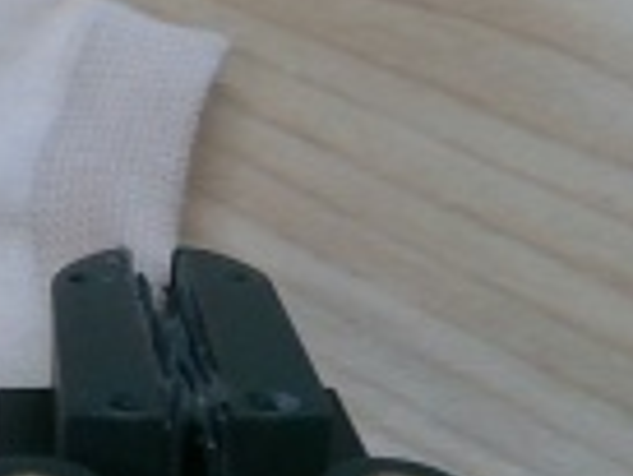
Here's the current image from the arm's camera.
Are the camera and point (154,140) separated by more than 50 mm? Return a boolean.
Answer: True
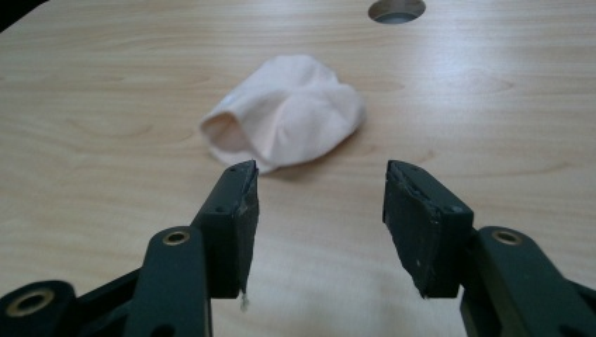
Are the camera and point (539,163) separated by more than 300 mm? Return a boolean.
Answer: False
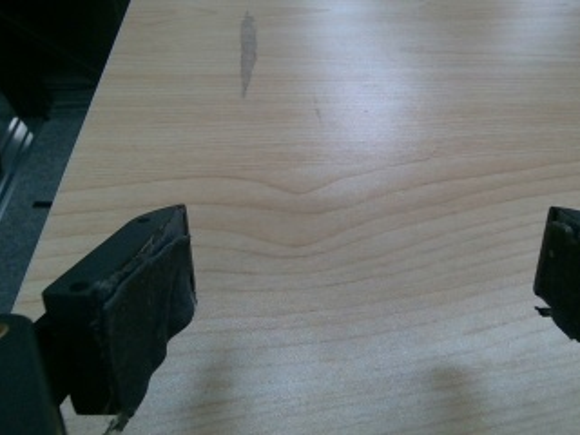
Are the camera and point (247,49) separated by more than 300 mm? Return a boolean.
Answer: False
